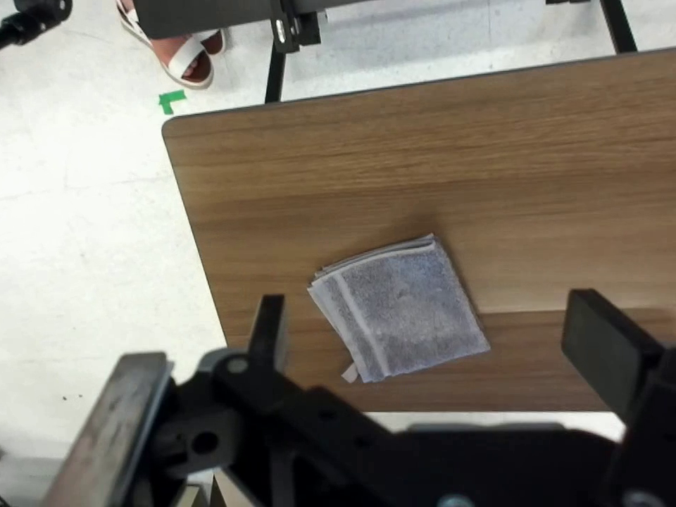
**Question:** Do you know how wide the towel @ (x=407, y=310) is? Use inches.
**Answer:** 6.5 inches.

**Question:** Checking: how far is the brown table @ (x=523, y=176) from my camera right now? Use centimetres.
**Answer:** 54.7 centimetres.

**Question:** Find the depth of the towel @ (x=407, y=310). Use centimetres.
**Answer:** 61.0 centimetres.

